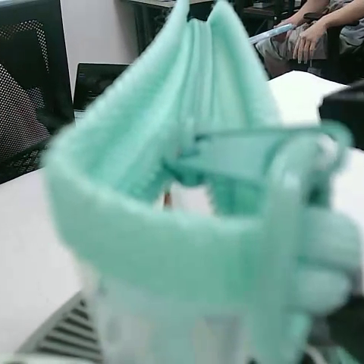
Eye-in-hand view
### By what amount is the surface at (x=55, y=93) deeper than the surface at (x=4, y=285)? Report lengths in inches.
11.4

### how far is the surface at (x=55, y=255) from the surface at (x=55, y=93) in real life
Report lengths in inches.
14.0

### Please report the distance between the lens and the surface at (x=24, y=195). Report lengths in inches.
14.3

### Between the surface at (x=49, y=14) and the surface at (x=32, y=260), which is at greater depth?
surface at (x=49, y=14)

